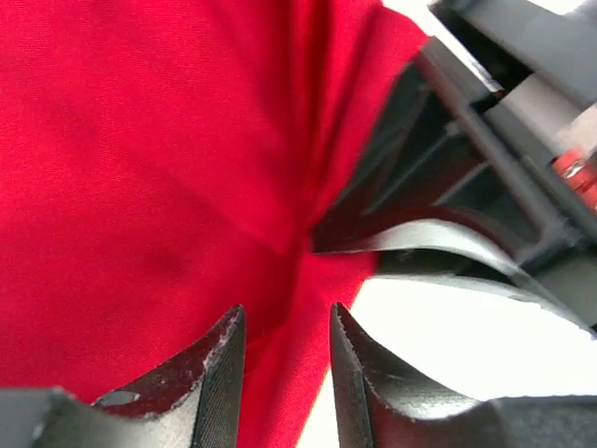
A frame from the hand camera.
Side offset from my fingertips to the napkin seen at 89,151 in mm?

left 64 millimetres

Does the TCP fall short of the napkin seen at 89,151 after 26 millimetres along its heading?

yes

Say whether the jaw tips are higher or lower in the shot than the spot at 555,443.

higher

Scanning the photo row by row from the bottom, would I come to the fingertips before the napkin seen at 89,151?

yes

